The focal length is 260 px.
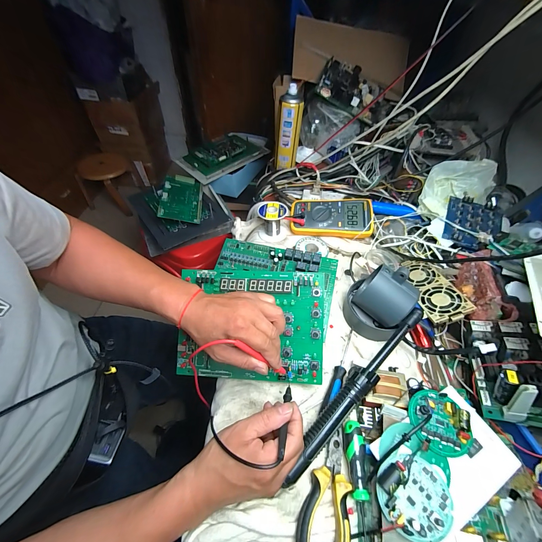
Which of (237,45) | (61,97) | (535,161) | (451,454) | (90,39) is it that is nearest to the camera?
(451,454)

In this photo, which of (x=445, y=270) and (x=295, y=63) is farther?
(x=295, y=63)

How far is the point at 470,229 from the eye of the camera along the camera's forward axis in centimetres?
51.6

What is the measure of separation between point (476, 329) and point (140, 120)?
1.681 meters

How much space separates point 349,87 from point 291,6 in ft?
1.393

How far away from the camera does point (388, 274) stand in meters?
0.397

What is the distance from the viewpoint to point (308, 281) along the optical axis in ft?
1.222

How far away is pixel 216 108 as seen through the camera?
3.903ft

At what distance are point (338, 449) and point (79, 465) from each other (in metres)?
0.331

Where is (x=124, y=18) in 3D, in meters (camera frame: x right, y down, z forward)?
(-0.737, -1.272, 1.294)

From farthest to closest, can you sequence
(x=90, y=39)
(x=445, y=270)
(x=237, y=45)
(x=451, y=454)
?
(x=90, y=39), (x=237, y=45), (x=445, y=270), (x=451, y=454)

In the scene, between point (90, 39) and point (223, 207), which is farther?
point (90, 39)

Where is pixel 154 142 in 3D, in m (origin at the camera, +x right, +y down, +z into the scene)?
(-0.720, -0.794, 1.583)

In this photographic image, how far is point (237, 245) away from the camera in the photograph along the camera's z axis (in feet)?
1.693

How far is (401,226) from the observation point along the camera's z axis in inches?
23.60

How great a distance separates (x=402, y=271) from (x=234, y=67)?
45.91 inches

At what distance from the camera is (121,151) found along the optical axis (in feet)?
4.990

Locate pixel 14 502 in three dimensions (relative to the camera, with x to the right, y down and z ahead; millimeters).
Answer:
(-290, 261, 291)

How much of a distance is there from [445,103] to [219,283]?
943mm

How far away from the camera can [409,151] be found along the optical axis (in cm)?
62.5

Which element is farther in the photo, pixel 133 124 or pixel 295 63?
pixel 133 124

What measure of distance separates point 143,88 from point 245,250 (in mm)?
1402

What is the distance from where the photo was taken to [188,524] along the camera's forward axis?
0.268m
